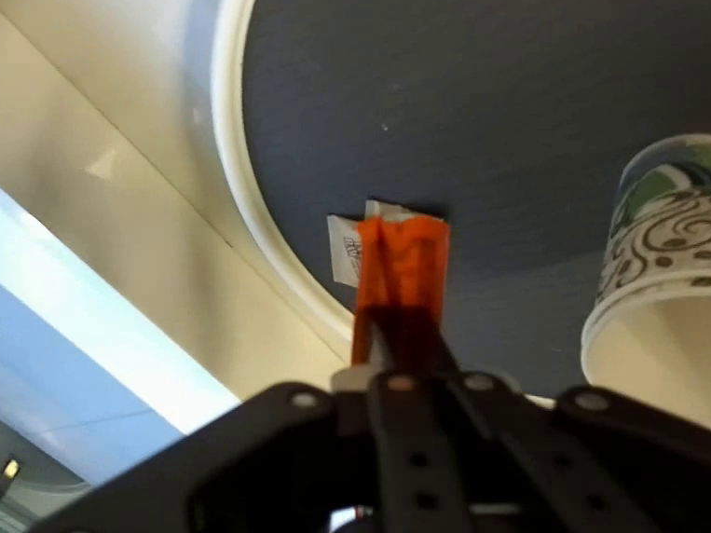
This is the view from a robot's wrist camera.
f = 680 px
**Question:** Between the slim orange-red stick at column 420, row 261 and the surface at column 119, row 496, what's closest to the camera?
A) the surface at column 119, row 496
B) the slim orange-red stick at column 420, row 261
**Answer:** A

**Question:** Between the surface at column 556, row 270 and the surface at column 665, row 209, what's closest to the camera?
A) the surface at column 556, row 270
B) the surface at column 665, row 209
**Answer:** B

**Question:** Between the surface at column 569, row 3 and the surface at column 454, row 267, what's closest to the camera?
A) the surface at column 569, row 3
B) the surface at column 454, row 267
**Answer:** A

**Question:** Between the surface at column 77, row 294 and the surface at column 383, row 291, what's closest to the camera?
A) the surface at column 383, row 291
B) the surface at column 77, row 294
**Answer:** A

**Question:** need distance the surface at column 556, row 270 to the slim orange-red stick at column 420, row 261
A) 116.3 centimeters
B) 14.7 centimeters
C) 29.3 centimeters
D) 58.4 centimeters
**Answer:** C

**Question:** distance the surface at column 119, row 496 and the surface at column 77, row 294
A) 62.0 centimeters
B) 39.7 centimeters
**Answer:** B

